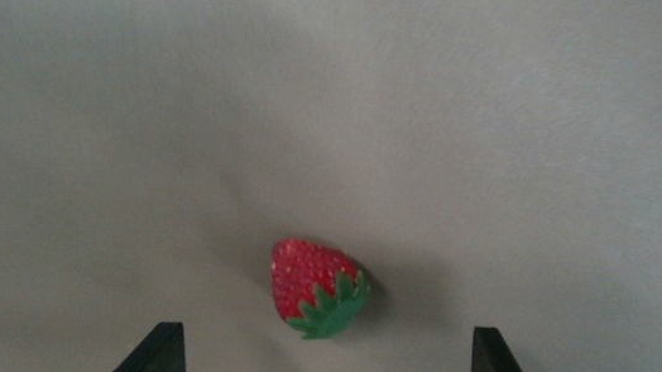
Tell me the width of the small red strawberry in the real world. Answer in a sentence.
The real-world width of the small red strawberry is close to 3.2cm.
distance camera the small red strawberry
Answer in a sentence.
The distance between the camera and the small red strawberry comes out to 15.9cm.
